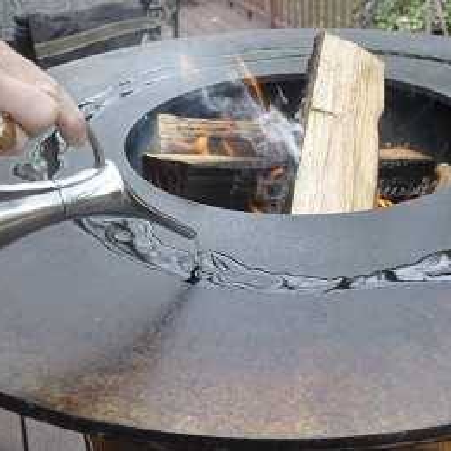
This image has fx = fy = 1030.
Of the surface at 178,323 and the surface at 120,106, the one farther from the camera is the surface at 120,106.
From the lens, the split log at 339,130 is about 1353 mm away.
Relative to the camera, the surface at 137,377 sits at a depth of 959 mm.
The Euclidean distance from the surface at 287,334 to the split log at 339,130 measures 431 mm.
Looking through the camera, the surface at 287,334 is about 993 mm away.
